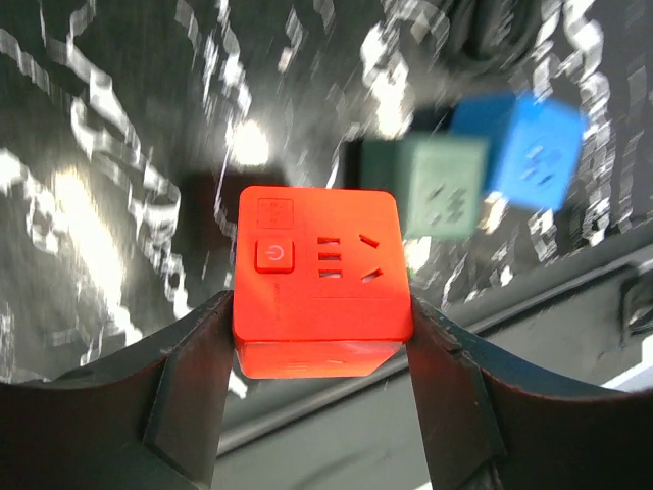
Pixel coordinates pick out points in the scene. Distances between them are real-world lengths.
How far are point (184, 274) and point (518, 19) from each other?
277 mm

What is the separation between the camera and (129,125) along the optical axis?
0.671ft

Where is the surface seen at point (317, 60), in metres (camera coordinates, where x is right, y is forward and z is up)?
(-0.006, 0.230, 0.109)

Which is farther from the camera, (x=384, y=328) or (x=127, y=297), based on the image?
(x=127, y=297)

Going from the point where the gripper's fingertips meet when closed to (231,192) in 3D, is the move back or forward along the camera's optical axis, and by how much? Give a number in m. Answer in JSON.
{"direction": "forward", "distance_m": 0.083}

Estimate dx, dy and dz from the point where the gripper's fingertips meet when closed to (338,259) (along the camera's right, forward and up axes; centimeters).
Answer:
(0.5, -1.4, 1.6)

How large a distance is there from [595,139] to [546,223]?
7.9 cm

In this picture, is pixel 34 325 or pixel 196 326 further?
pixel 34 325

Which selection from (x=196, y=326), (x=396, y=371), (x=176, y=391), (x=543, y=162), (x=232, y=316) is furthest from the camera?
(x=396, y=371)

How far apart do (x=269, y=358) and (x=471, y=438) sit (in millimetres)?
74

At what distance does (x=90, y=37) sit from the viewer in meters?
0.189

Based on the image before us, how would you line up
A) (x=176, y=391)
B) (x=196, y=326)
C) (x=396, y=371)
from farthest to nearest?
(x=396, y=371), (x=196, y=326), (x=176, y=391)

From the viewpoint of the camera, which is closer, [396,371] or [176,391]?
[176,391]

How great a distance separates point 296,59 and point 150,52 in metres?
0.077

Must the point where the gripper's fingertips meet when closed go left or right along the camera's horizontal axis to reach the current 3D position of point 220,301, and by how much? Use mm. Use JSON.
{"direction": "left", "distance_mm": 32}

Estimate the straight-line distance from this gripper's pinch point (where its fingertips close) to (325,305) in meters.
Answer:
0.025

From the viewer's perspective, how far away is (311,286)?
0.127 metres

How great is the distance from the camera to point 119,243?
218mm

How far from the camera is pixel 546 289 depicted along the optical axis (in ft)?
1.154

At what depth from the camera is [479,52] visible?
0.261 metres

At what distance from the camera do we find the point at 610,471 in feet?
0.151

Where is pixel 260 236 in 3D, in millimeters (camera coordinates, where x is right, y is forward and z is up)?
(-22, 132, 4)

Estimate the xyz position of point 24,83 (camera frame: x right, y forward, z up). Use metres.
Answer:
(-0.143, 0.185, 0.078)

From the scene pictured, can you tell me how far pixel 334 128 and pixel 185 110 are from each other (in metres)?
0.086

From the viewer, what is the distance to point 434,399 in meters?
0.104

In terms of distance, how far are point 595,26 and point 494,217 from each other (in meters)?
0.160

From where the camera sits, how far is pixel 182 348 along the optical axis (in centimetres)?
8.7
